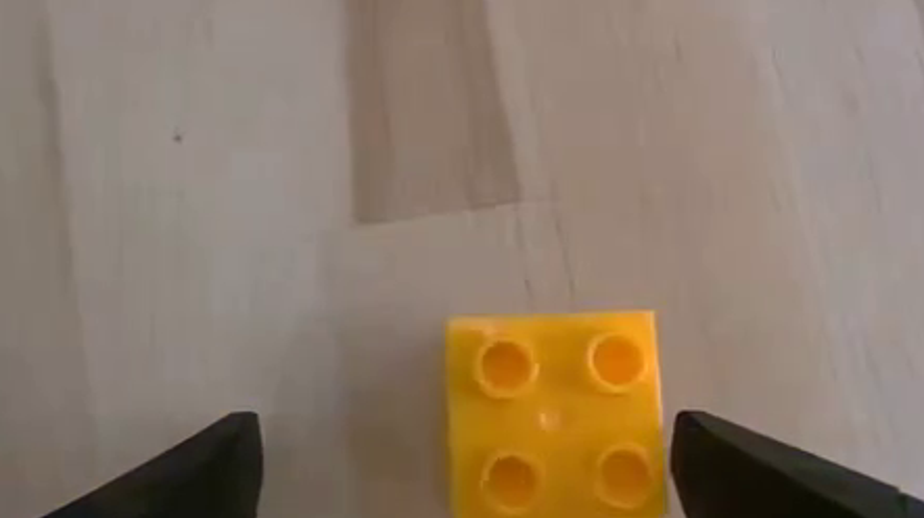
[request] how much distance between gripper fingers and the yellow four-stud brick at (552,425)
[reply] Approx. 0.015 m
